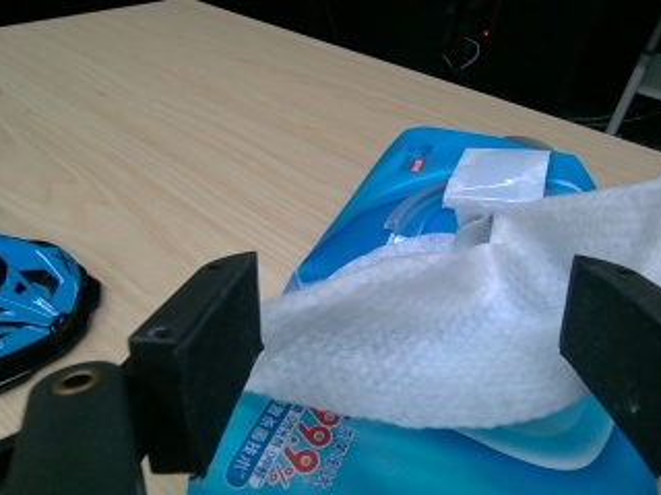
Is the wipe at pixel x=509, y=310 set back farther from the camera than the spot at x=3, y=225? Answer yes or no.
No.
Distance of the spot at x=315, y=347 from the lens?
Its depth is about 11.8 cm.
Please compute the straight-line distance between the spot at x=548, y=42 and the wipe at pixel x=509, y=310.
Roughly 190.5 cm.
